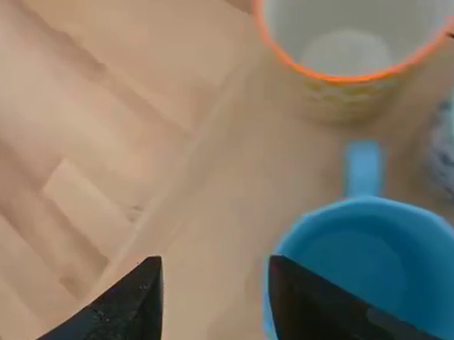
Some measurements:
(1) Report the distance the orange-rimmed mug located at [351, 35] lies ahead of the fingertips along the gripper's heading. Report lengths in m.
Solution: I'd say 0.191 meters.
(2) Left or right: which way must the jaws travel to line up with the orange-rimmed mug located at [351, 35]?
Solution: My answer: right.
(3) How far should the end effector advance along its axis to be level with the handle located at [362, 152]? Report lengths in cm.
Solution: Roughly 8.4 centimeters ahead of the tips.
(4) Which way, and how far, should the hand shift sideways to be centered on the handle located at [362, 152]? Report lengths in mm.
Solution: Maybe 73 millimeters right.
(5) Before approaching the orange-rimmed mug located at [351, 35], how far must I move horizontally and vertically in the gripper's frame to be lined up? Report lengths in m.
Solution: Go 0.103 meters right and 0.073 meters up.
